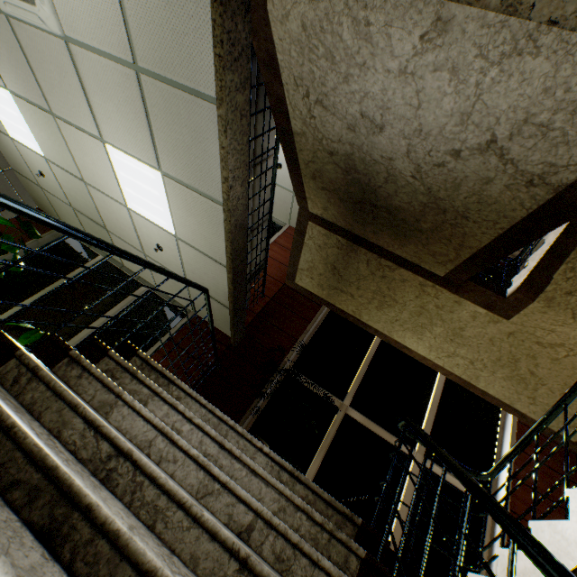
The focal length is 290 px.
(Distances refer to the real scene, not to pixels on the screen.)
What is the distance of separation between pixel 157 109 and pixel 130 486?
3.05m

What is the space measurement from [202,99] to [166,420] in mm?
2558

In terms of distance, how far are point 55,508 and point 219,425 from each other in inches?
53.6

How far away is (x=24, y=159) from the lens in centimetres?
544

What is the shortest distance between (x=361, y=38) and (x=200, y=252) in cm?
302

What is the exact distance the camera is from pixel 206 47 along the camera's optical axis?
6.91 feet

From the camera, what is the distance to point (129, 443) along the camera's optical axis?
1505 mm

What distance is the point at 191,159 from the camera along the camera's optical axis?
2947 mm

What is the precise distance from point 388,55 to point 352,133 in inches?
31.2

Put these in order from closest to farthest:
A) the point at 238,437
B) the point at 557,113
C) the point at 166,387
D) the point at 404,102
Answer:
the point at 557,113
the point at 404,102
the point at 238,437
the point at 166,387

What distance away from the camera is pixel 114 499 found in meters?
1.26

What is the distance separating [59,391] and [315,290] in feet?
16.0

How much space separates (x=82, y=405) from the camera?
1.51m

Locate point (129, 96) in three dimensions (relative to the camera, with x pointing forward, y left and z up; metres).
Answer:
(2.86, 1.58, 1.91)

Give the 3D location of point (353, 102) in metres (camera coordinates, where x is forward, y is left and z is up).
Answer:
(2.24, -0.51, 1.45)

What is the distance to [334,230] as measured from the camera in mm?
4781

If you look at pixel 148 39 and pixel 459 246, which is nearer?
pixel 148 39

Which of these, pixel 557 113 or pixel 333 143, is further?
pixel 333 143

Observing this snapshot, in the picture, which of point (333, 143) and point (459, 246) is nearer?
point (333, 143)

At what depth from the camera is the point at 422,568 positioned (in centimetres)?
139

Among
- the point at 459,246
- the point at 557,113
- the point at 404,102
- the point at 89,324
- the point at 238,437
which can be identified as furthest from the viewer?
the point at 89,324

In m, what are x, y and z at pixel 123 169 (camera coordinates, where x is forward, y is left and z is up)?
(3.78, 2.17, 1.56)

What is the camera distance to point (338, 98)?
2.29m
